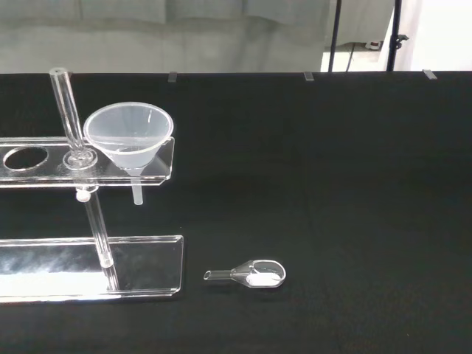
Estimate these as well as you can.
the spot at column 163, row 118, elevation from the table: 22.1cm
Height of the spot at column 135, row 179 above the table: 18.1cm
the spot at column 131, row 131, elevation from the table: 20.2cm
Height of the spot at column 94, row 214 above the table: 10.5cm
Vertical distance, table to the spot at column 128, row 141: 19.5cm
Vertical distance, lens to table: 48.7cm
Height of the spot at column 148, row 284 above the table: 0.0cm
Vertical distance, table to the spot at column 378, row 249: 0.0cm
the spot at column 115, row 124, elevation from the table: 21.2cm
